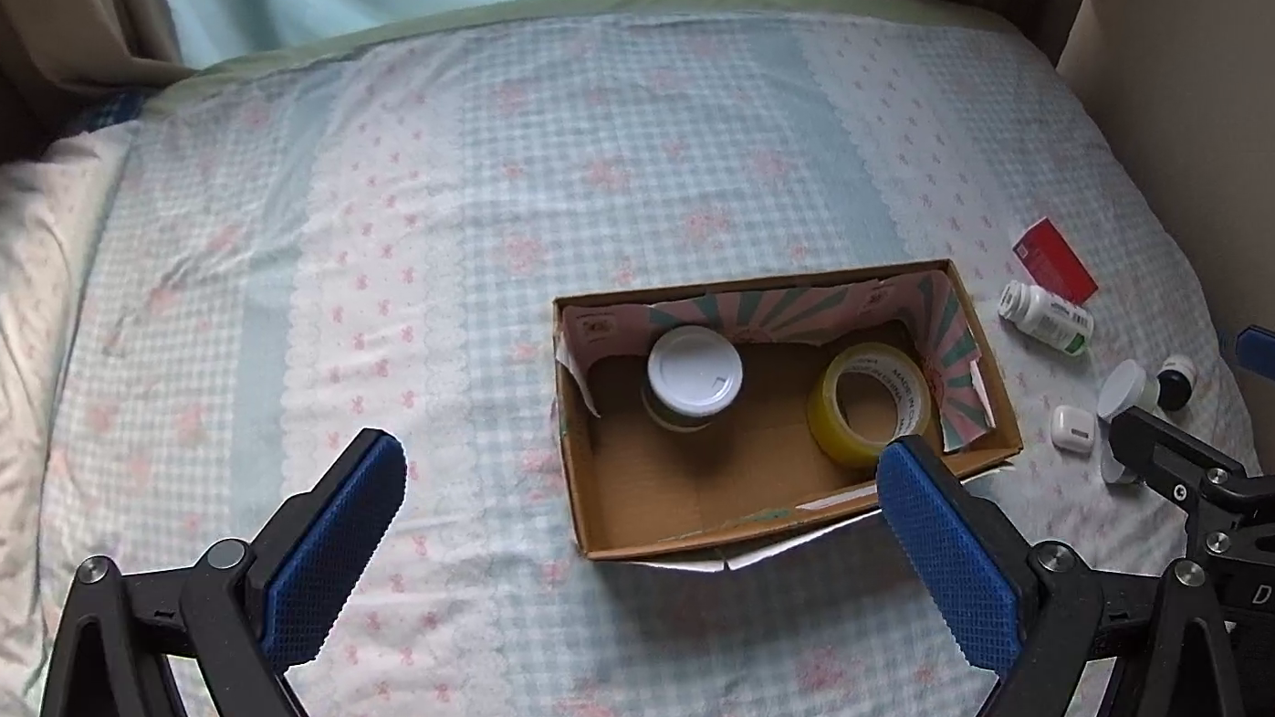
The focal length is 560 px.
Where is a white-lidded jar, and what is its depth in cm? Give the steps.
Location: (694, 369)
Endpoints: (645, 369), (739, 390)
Apparent size = √((739 - 645)² + (390 - 369)²) = 96 px
True size ≈ 6.8 cm
Distance = focal length · true size / apparent size = 560 · 6.8 / 96 = 39.7 cm
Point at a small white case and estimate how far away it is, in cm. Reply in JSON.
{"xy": [1071, 427], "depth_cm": 40.6}
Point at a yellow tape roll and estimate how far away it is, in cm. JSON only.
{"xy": [868, 404], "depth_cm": 43.5}
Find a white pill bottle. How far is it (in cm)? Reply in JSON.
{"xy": [1046, 317], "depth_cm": 43.8}
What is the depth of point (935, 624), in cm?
33.5
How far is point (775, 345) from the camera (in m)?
0.454
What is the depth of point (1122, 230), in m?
0.534
